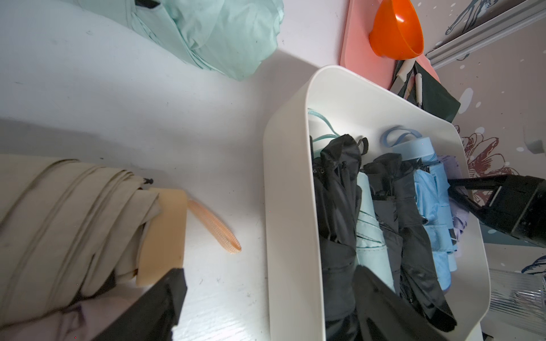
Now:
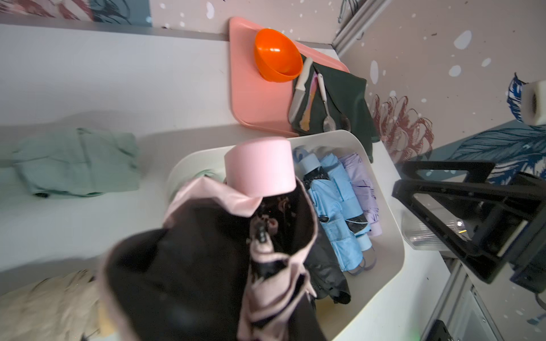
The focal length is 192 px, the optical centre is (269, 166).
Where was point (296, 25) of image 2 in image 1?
hidden
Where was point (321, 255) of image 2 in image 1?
[426, 262]
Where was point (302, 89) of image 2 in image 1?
[403, 78]
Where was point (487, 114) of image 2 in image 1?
out of view
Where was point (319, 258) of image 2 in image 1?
[423, 264]
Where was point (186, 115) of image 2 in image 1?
[298, 36]
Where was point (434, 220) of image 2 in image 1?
moved
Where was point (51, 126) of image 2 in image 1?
out of view
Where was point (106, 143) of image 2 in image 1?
out of view
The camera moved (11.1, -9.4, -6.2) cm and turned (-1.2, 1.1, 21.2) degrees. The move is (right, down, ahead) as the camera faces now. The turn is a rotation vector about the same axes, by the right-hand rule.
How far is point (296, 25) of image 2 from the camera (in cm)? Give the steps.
Same point in image 1: hidden, so can't triangulate
Depth by eye ≈ 54.7 cm
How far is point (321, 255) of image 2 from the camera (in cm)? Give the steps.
Same point in image 1: (426, 262)
Lens distortion: small
With the camera's turn undone = (426, 262) rotated by (1.2, -1.1, -21.2) degrees = (442, 195)
Parallax in x = 442 − 321 = 121 px
Pixels from centre = 442 − 269 = 173 px
Depth = (focal length × move right − pixels from centre × move ahead) / parallax = (192 × 11.1 − 173 × (-6.2)) / 121 = (2131.2 − (-1072.6)) / 121 = 3203.8 / 121 = 26.5 cm
